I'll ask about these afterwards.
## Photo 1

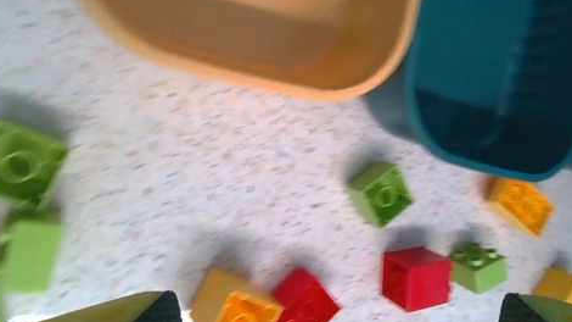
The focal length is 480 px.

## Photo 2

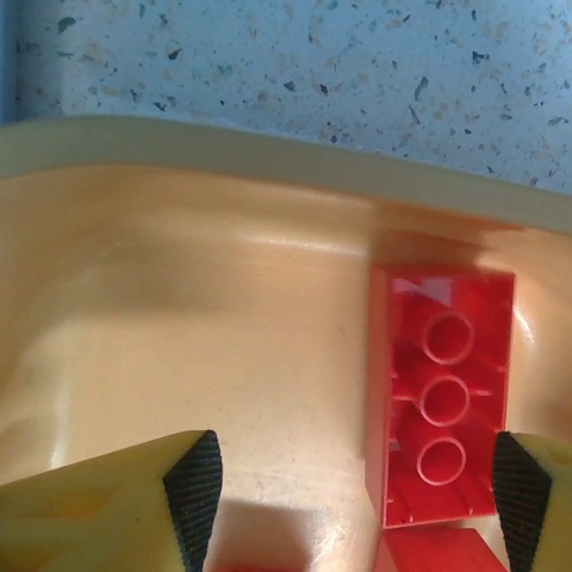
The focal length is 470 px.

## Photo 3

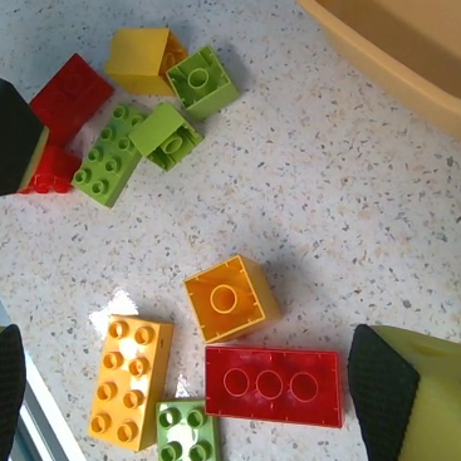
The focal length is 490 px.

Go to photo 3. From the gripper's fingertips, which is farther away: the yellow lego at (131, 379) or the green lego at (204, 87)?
The green lego
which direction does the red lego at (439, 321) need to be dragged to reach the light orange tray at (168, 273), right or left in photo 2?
Left
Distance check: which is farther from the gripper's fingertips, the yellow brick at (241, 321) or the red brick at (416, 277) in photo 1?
The red brick
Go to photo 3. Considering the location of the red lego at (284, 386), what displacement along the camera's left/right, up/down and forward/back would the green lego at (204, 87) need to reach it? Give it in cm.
Right 3.4 centimetres / down 14.9 centimetres / back 6.1 centimetres
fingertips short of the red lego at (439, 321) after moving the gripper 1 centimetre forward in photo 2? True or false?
True
